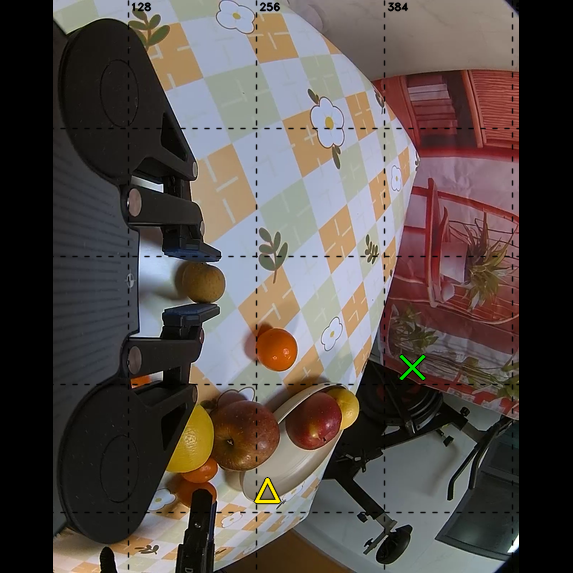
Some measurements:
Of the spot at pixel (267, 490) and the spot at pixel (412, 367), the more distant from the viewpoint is the spot at pixel (412, 367).
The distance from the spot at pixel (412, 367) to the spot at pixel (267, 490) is 104.4 centimetres.
